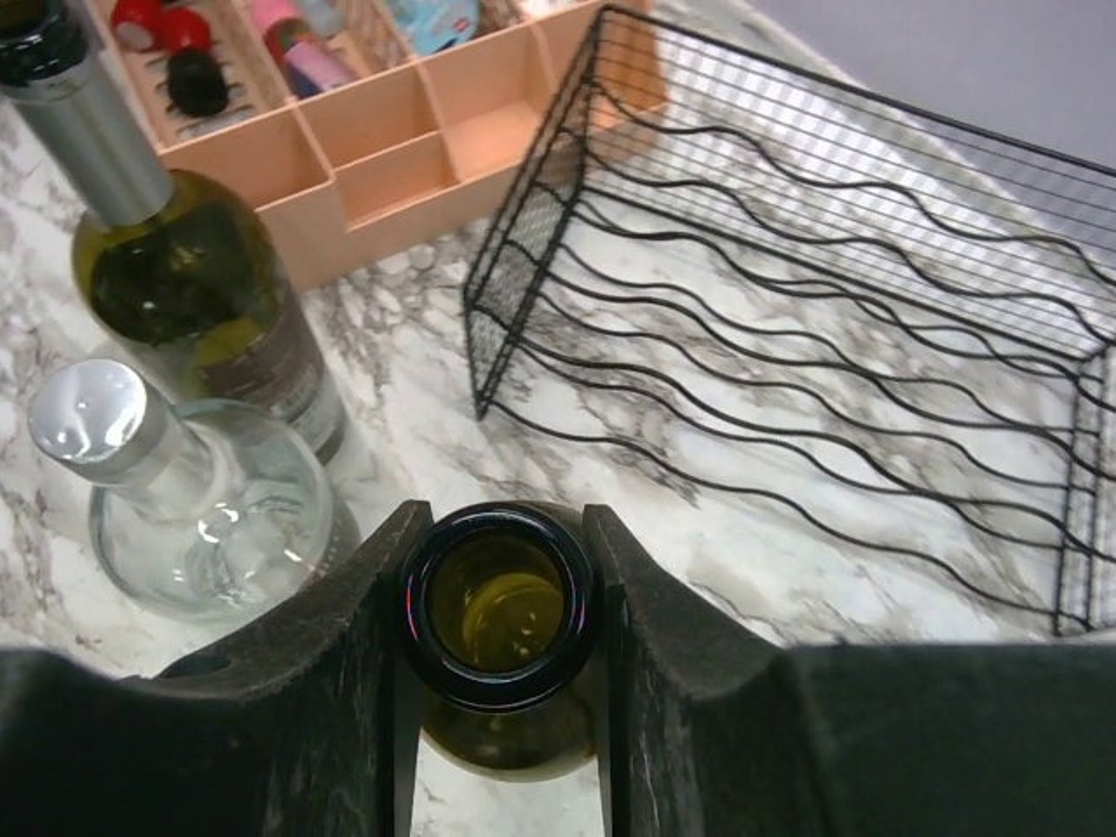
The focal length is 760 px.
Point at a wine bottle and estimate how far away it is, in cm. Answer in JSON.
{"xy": [501, 576], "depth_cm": 12.2}
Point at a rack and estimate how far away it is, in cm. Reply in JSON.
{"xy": [876, 318], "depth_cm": 51.0}
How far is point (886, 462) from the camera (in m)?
0.47
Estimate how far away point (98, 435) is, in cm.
21.0
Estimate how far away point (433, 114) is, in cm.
47.1
